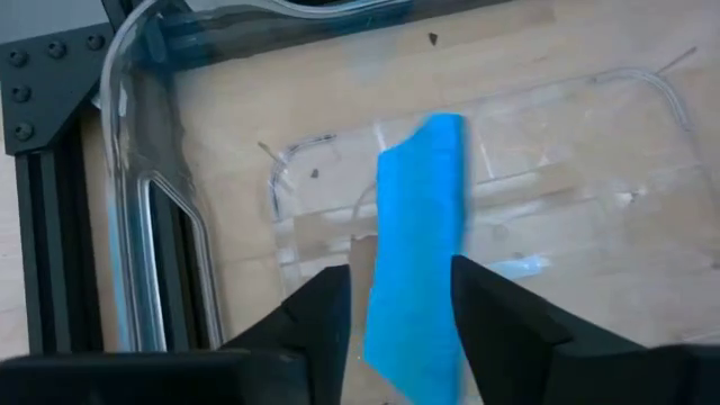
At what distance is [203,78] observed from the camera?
0.197 m

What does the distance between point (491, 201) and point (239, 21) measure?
15.9cm

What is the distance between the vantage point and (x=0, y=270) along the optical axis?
0.178 m

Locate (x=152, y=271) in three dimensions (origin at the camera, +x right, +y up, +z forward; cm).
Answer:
(-9.8, -3.1, 16.8)

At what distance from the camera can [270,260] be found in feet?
0.603

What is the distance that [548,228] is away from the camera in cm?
18.4

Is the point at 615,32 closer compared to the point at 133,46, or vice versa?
the point at 133,46

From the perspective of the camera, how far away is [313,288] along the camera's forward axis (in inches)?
3.29

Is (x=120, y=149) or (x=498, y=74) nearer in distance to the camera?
(x=120, y=149)

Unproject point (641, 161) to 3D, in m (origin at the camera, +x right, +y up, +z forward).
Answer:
(0.145, 0.023, 0.188)

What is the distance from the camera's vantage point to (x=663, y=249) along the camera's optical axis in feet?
0.593

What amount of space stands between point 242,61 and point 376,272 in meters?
0.135

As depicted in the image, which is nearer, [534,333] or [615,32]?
[534,333]

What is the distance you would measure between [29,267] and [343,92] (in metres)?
0.172

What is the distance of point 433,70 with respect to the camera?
19.8 cm

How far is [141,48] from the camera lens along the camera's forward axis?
6.94 inches

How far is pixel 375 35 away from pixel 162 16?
4.33 inches
